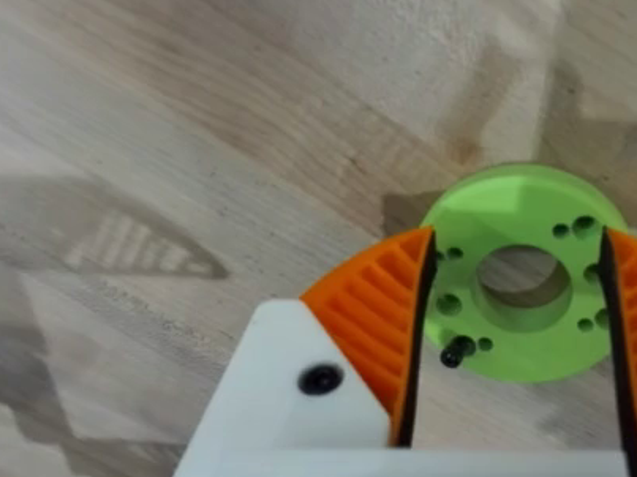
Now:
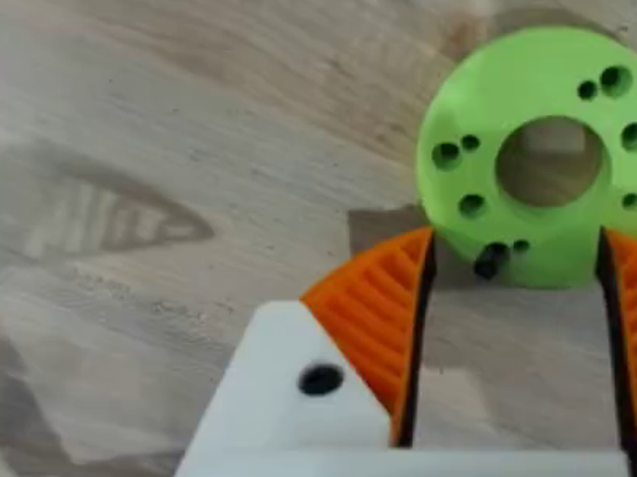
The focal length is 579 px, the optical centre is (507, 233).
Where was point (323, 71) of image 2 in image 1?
[342, 165]
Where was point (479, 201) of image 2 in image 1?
[455, 301]
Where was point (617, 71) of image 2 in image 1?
[589, 219]
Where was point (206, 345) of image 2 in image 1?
[205, 362]
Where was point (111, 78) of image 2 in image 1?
[163, 138]
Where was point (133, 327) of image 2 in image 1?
[146, 337]
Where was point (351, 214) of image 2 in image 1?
hidden
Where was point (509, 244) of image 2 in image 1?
[476, 339]
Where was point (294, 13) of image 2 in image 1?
[326, 116]
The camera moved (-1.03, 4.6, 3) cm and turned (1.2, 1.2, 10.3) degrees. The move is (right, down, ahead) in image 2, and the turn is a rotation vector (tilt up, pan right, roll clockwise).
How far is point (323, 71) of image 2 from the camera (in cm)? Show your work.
Match in image 1: (342, 165)
Lens distortion: small
Without the rotation = (342, 165) rotated by (-1.2, -1.2, -10.3) degrees = (321, 209)
Parallax in y = 209 - 71 = 138 px
Pixels from centre = 209 - 233 = -24 px
Depth = (focal length * move down - pixels from centre * move ahead) / parallax = (579 * 4.6 - (-24) * 3) / 138 = (2663.4 - (-72)) / 138 = 2735.4 / 138 = 19.8 cm
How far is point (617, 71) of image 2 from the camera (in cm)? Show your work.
Match in image 1: (589, 219)
Lens distortion: small
Without the rotation = (589, 219) rotated by (-1.2, -1.2, -10.3) degrees = (574, 218)
Parallax in y = 218 - 71 = 147 px
Pixels from centre = 218 - 233 = -15 px
Depth = (focal length * move down - pixels from centre * move ahead) / parallax = (579 * 4.6 - (-15) * 3) / 147 = (2663.4 - (-45)) / 147 = 2708.4 / 147 = 18.4 cm
